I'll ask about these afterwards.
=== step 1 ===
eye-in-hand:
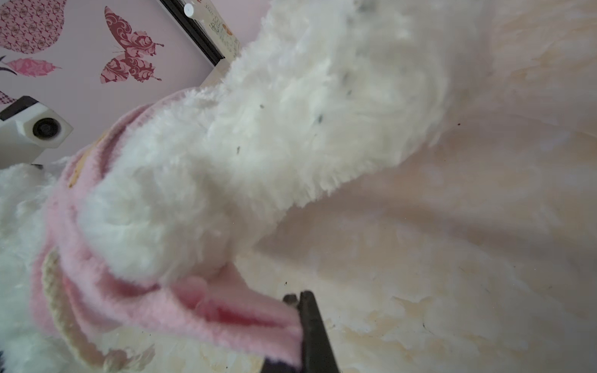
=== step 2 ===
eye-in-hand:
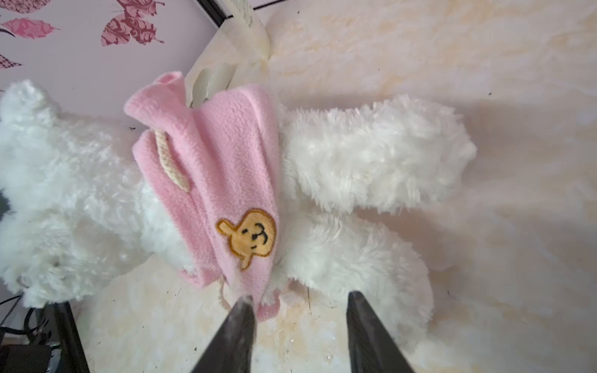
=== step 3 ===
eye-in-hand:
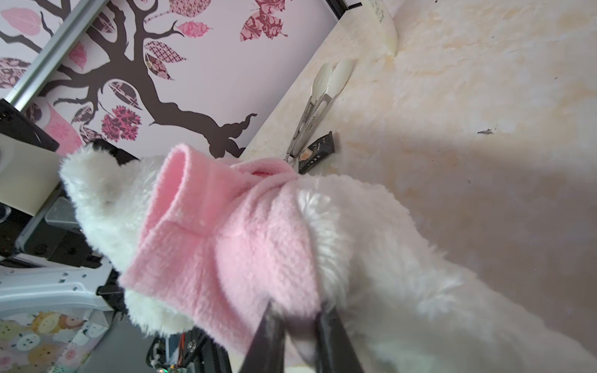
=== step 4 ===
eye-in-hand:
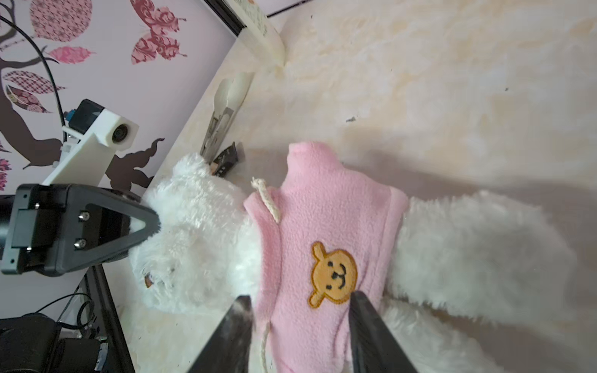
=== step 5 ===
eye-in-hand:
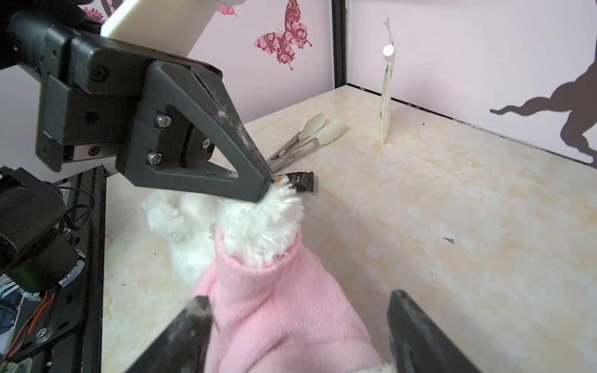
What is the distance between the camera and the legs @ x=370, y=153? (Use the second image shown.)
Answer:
Approximately 138 mm
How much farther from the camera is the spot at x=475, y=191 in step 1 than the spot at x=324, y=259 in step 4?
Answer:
41 mm
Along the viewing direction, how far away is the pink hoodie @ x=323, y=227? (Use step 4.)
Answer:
Approximately 173 mm
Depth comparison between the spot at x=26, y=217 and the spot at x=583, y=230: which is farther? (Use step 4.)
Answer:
The spot at x=26, y=217
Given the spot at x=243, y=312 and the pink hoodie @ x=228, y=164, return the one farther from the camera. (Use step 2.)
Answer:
The pink hoodie @ x=228, y=164
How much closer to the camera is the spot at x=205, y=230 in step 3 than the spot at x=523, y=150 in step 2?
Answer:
89 mm
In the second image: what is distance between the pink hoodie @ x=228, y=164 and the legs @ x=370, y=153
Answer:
Approximately 79 mm
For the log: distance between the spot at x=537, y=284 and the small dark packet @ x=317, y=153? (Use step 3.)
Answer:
Approximately 306 mm
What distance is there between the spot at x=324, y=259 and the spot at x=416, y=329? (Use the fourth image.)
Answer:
Approximately 65 mm
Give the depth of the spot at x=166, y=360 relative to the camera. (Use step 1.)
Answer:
Approximately 294 mm
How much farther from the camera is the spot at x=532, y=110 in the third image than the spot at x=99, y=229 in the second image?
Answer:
100 mm
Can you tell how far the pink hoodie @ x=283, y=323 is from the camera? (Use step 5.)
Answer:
Approximately 138 mm
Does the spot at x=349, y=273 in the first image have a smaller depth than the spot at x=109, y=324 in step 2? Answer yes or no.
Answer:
Yes
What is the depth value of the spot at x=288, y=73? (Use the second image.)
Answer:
Approximately 420 mm
